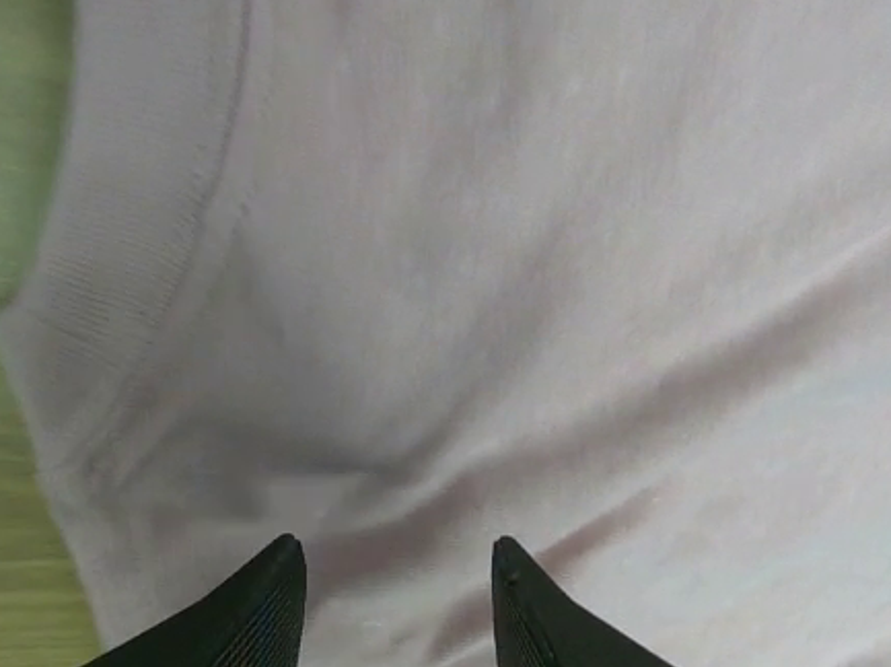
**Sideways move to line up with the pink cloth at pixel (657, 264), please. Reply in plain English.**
Just about 5.1 centimeters right.

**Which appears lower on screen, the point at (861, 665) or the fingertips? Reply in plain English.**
In the photo, the point at (861, 665) appears lower than the fingertips.

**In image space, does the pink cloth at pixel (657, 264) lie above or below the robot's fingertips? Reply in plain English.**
The pink cloth at pixel (657, 264) appears above the robot's fingertips in the photo.

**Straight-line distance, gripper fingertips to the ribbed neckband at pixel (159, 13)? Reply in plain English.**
Estimated at 9.4 centimeters.

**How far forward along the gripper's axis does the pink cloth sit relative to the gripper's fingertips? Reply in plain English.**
4.7 centimeters from the fingertips.

